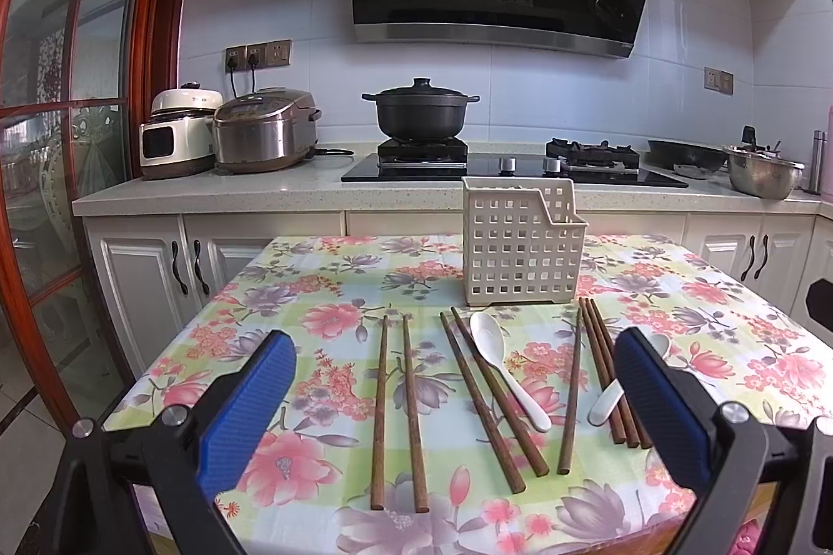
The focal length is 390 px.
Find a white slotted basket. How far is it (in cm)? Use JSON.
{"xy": [524, 233], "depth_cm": 44.7}
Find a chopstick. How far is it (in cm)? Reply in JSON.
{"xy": [503, 455], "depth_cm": 24.4}
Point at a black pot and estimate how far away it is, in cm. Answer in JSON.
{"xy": [420, 112], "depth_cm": 87.4}
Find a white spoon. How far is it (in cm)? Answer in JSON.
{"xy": [486, 331], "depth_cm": 39.0}
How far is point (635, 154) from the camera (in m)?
0.93
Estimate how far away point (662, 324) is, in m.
0.42
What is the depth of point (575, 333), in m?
0.41
